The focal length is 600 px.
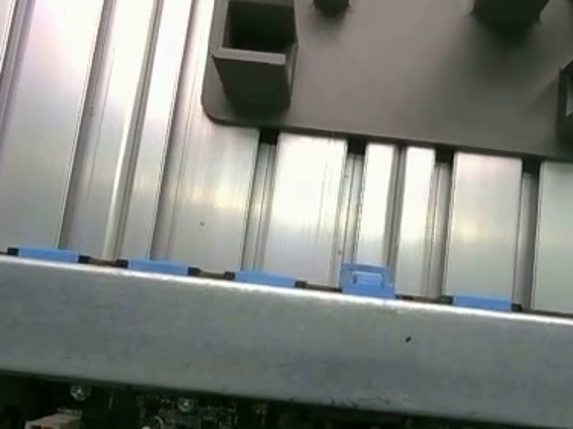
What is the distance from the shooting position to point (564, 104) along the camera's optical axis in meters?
0.256

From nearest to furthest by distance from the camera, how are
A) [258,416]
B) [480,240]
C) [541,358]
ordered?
[541,358] → [258,416] → [480,240]

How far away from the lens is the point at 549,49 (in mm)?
271

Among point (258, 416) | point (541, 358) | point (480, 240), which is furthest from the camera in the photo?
point (480, 240)

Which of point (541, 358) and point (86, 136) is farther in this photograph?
point (86, 136)

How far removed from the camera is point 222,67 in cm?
24.6

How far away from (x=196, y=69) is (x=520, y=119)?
148mm

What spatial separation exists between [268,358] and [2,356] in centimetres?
3.9

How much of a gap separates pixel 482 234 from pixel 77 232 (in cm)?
17.6

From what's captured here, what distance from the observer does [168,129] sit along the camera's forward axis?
0.276m

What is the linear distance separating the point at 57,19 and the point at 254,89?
0.334 ft

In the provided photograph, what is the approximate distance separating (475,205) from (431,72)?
0.063 metres

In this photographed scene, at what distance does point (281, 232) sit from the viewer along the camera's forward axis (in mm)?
263

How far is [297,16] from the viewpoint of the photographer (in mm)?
280

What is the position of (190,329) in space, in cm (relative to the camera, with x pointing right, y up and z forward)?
(-1.4, -1.7, 9.0)

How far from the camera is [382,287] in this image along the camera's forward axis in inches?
4.78

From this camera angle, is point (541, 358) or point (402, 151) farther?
point (402, 151)

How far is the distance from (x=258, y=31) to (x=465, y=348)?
0.200 metres

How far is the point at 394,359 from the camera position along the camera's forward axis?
0.087 m

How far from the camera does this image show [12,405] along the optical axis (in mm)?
221

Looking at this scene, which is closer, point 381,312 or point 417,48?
point 381,312

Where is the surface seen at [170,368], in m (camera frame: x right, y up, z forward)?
(-0.017, -0.023, 0.089)

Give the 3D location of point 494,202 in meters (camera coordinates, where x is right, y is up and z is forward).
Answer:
(0.093, 0.005, 0.262)
